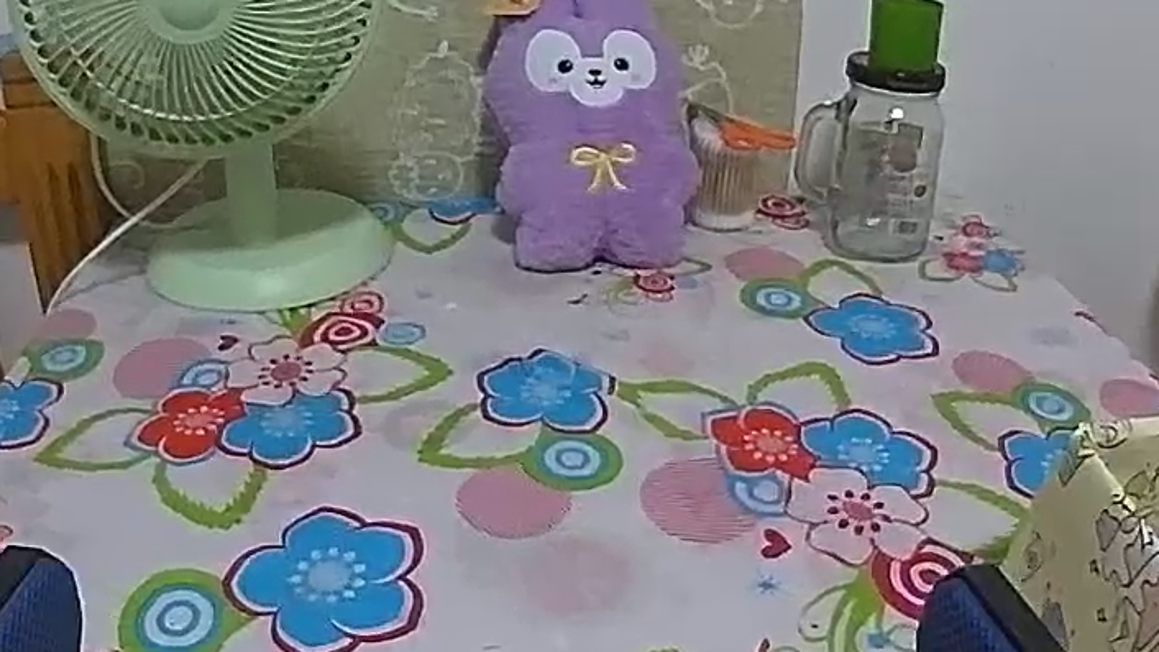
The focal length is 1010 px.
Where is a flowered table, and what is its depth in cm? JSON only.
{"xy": [517, 567], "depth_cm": 41.7}
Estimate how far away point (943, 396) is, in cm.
52.7
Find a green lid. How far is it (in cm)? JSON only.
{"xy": [905, 30], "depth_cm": 63.3}
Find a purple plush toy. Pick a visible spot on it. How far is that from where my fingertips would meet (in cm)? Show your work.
Where the fingertips would meet: pixel (491, 530), depth ~ 13.1 cm
Purple plush toy: pixel (591, 123), depth ~ 66.6 cm
Ahead = object depth - fingertip depth = 66.6 - 13.1 = 53.5 cm
Right of the fingertips ~ 6.6 cm
Down from the fingertips ~ -13.0 cm
Straight-line distance = sqrt(ahead**2 + right**2 + down**2) = sqrt(53.5**2 + 6.6**2 + (-13.0)**2) = 55.5 cm
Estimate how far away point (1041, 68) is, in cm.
78.3
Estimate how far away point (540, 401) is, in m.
0.535
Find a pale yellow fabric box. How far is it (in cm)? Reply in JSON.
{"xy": [1156, 600], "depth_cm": 25.3}
